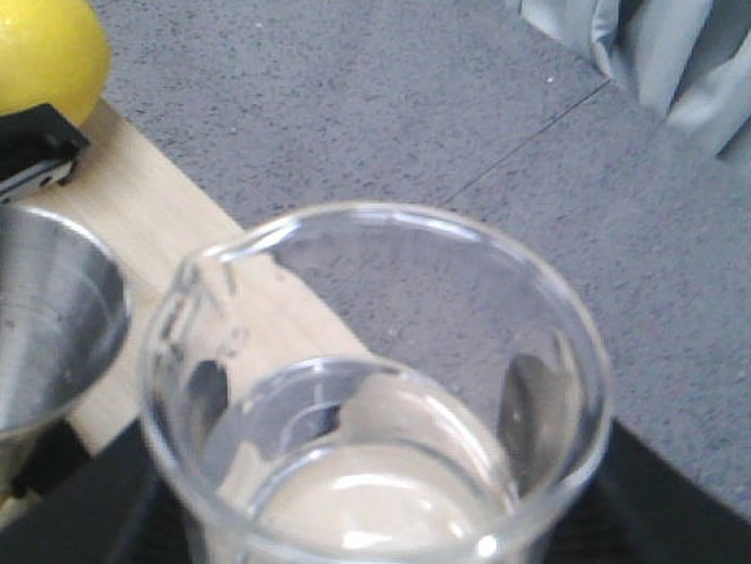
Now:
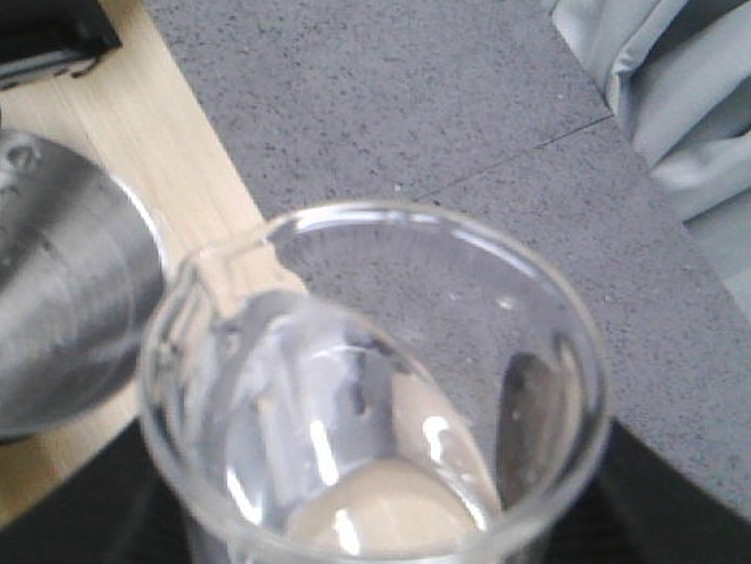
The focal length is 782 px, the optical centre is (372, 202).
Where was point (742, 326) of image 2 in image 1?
out of view
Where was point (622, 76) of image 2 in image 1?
[604, 41]
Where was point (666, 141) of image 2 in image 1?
[669, 86]
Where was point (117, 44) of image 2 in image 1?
[85, 143]
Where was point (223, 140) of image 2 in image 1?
[232, 212]
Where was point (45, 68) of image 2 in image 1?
[30, 180]
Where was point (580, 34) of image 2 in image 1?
[553, 18]
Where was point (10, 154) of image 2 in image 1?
out of view
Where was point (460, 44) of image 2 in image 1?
[436, 64]
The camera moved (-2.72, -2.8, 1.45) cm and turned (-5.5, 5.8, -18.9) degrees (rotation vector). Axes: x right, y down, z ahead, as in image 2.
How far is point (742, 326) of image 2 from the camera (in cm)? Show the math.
Match in image 1: out of view, so can't triangulate
Estimated depth: about 50.4 cm
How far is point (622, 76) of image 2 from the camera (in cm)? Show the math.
Match in image 1: (604, 41)
Lens distortion: small
Without the rotation = (604, 41) rotated by (5.5, -5.8, 18.9) degrees = (576, 39)
Shift in x = 576 - 622 = -46 px
Pixels from centre = 576 - 372 = 204 px
Depth = (focal length * move right - pixels from centre * move ahead) / shift = (782 * (-2.72) - 204 * 1.45) / (-46) = (-2127.04 - 295.8) / (-46) = -2422.84 / (-46) = 52.7 cm
